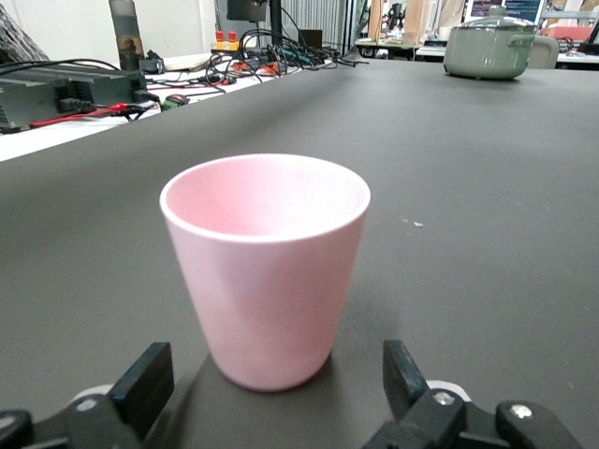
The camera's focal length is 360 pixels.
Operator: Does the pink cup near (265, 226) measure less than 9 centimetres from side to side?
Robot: Yes
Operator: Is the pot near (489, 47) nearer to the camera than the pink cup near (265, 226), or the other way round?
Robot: The pink cup
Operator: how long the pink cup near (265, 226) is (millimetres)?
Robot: ~97 millimetres
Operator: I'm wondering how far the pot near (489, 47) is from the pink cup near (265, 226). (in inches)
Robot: ~45.4 inches
